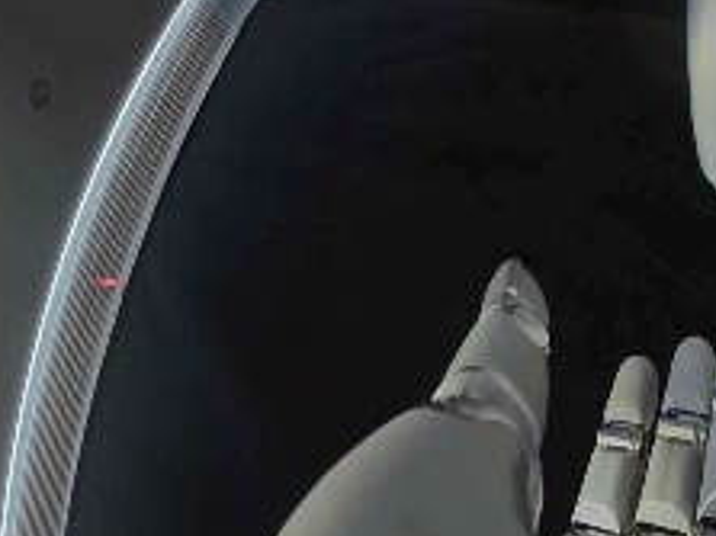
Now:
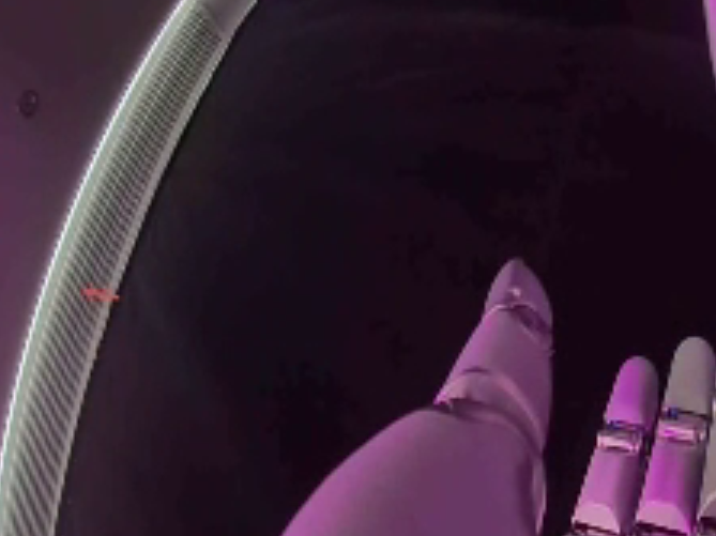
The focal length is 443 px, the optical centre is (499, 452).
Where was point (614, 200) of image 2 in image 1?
[623, 190]
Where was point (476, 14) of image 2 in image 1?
[485, 5]
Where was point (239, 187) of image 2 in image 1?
[249, 177]
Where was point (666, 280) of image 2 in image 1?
[673, 270]
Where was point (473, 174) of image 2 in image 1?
[484, 164]
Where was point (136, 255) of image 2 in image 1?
[146, 244]
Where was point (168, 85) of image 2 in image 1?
[177, 75]
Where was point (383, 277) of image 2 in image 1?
[395, 265]
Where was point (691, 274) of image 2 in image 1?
[699, 264]
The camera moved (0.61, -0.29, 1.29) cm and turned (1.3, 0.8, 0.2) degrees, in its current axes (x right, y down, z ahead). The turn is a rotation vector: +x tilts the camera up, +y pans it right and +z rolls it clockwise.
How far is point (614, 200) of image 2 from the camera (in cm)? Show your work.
Match in image 1: (623, 190)
Lens distortion: too large to triangulate
Estimated depth ≈ 60.1 cm
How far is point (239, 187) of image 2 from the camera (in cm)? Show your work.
Match in image 1: (249, 177)
Lens distortion: too large to triangulate
Estimated depth ≈ 80.8 cm
